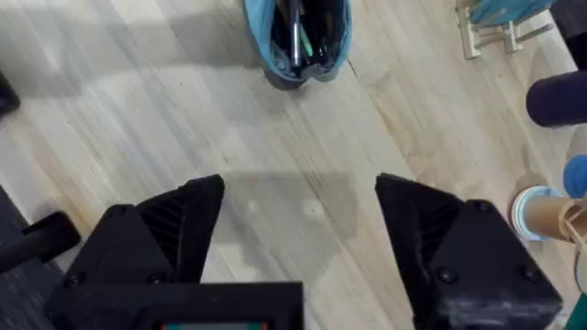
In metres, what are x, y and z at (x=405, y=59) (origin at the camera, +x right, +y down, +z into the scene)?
(0.152, -0.142, 0.470)

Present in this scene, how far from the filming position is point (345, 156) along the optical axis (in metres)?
0.460

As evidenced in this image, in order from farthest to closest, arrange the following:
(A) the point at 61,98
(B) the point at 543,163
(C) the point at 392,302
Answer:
(B) the point at 543,163 → (C) the point at 392,302 → (A) the point at 61,98

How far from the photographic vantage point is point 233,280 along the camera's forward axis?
0.440m

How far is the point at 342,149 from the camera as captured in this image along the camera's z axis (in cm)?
45.9

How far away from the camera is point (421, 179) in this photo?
1.567 ft

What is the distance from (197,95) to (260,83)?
81mm

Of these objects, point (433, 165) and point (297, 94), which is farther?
point (433, 165)

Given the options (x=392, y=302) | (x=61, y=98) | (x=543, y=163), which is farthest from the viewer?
(x=543, y=163)

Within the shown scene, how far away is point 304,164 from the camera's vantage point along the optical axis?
1.479 ft

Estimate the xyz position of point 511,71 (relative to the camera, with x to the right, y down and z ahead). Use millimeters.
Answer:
(316, -131, 496)

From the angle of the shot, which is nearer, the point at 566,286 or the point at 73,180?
the point at 73,180

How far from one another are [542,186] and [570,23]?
1.431 metres

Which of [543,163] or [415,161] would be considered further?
[543,163]

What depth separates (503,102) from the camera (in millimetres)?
495

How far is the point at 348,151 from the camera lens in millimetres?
460

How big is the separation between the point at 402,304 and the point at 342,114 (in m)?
0.283

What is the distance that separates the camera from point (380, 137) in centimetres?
46.7

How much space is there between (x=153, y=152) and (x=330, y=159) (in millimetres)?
228

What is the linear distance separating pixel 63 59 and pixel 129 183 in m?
0.169

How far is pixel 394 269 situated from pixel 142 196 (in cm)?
35.3

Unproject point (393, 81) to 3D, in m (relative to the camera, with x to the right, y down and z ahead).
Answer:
(0.133, -0.111, 0.468)

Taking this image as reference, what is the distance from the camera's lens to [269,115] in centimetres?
44.3
